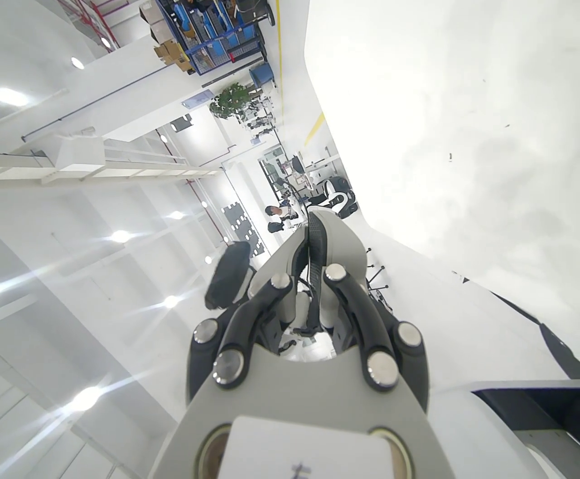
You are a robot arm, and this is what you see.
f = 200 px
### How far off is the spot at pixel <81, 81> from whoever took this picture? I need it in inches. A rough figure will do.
146 inches

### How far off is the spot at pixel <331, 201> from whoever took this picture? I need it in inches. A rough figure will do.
113 inches

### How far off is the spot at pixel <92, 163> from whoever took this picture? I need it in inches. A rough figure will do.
155 inches

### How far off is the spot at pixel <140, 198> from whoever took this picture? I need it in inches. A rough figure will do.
211 inches

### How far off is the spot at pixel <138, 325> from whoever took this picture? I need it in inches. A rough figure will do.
164 inches

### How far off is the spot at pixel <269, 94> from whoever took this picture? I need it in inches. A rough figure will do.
194 inches

